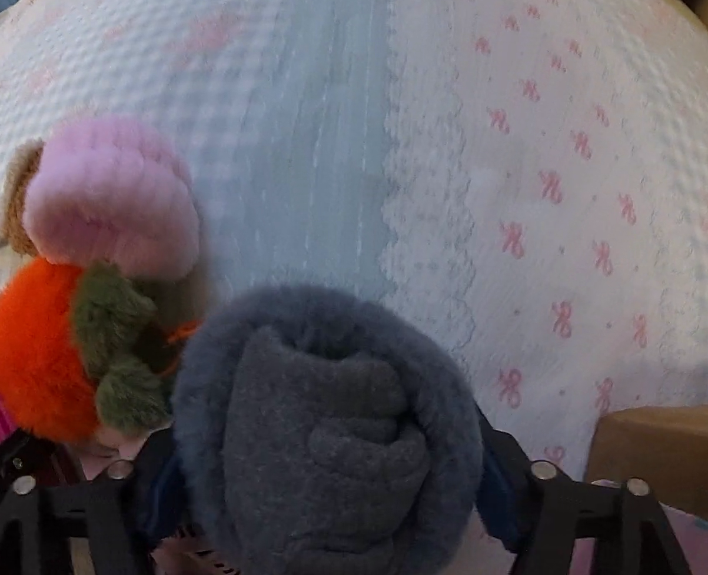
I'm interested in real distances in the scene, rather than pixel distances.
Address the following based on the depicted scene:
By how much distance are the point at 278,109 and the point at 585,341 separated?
161 millimetres

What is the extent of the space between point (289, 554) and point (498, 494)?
0.050m

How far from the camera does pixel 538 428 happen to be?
115 millimetres

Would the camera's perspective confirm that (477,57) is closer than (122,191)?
No

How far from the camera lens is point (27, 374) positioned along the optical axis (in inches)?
3.09

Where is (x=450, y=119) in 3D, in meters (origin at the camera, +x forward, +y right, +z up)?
(0.142, 0.043, 0.073)

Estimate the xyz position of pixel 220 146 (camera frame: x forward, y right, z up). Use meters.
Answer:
(0.142, -0.057, 0.062)

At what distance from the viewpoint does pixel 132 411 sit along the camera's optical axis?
92 millimetres

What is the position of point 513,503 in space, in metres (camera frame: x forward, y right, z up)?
(0.066, 0.037, -0.048)

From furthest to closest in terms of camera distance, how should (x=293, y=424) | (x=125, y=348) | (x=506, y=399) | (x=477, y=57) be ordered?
1. (x=477, y=57)
2. (x=506, y=399)
3. (x=125, y=348)
4. (x=293, y=424)

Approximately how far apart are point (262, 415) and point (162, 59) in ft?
0.667

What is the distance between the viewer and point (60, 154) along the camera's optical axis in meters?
0.080

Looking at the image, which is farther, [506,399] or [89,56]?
[89,56]

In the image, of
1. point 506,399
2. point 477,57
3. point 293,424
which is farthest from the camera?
point 477,57

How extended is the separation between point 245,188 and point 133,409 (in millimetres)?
92

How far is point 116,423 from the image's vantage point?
8.9cm

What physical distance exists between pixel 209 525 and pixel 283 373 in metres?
0.046

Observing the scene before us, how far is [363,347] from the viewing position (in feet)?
0.252

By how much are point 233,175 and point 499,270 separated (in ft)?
0.363

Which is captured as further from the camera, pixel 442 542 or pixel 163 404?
pixel 163 404

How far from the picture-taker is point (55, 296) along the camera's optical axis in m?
0.087

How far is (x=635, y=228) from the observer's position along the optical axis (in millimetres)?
131

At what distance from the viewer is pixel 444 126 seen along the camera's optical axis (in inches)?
5.57
